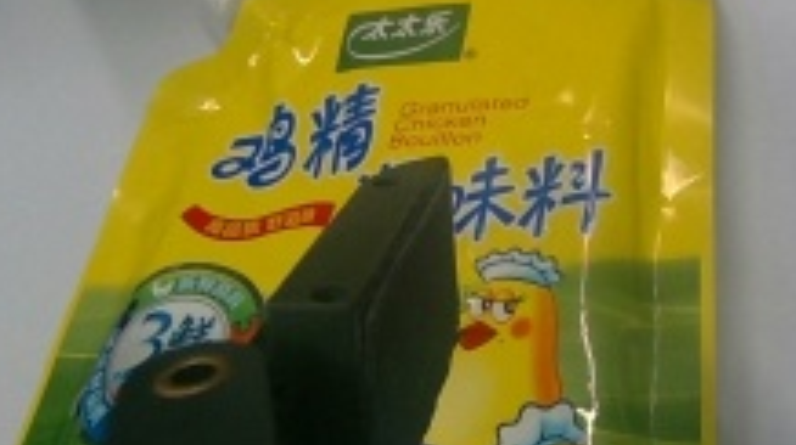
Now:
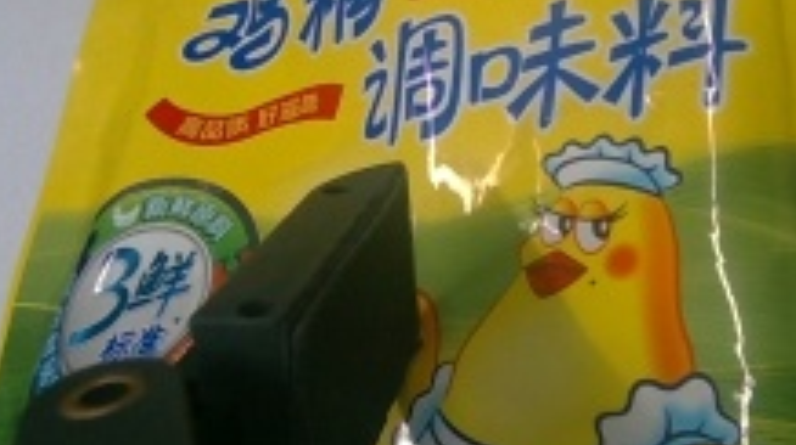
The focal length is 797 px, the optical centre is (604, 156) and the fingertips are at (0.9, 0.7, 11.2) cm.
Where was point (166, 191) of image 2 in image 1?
[194, 272]
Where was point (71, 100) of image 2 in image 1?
[116, 200]
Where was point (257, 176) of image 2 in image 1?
[265, 265]
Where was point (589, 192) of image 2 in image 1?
[503, 284]
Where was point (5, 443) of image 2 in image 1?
out of view
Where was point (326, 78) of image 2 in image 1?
[322, 198]
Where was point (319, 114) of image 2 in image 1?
[315, 223]
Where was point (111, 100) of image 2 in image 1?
[150, 202]
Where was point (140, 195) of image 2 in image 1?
[174, 274]
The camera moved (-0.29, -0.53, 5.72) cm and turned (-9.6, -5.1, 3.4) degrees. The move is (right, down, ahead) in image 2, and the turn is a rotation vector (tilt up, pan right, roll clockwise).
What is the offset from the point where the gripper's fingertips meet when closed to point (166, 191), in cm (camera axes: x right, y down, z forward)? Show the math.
In image 1: (194, 272)
Lens distortion: small
With the camera's turn undone = (194, 272) rotated by (9.6, 5.1, -3.4) degrees = (288, 157)
Disparity in x = 288 − 166 = 122 px
Pixels from centre = 288 − 604 = -316 px
Depth = (focal length × move right − pixels from centre × move ahead) / disparity = (797 × (-0.29) − (-316) × 5.72) / 122 = (-231.13 − (-1807.52)) / 122 = 1576.39 / 122 = 12.9 cm
Right of the camera = (x − centre x) × depth / focal length = (166 − 604) × 12.9 / 797 = -7.1 cm
Down from the camera = (y − centre y) × depth / focal length = (191 − 156) × 12.9 / 797 = 0.6 cm
From the fingertips = (right, down, depth) − fingertips = (-7.1, 0.6, 12.9) − (0.9, 0.7, 11.2) = (-8.0, -0.1, 1.7) cm
Is that point where the fingertips would close? no
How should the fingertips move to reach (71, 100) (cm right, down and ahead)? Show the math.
In image 1: (116, 200)
Lens distortion: small
With the camera's turn undone = (116, 200) rotated by (9.6, 5.1, -3.4) degrees = (207, 93)
Disparity in x = 207 − 71 = 136 px
Pixels from centre = 207 − 604 = -397 px
Depth = (focal length × move right − pixels from centre × move ahead) / disparity = (797 × (-0.29) − (-397) × 5.72) / 136 = (-231.13 − (-2270.84)) / 136 = 2039.71 / 136 = 15.0 cm
Right of the camera = (x − centre x) × depth / focal length = (71 − 604) × 15.0 / 797 = -10.0 cm
Down from the camera = (y − centre y) × depth / focal length = (100 − 156) × 15.0 / 797 = -1.1 cm
From the fingertips = (right, down, depth) − fingertips = (-10.0, -1.1, 15.0) − (0.9, 0.7, 11.2) = (-10.9, -1.8, 3.8) cm
Is that point where the fingertips would close? no
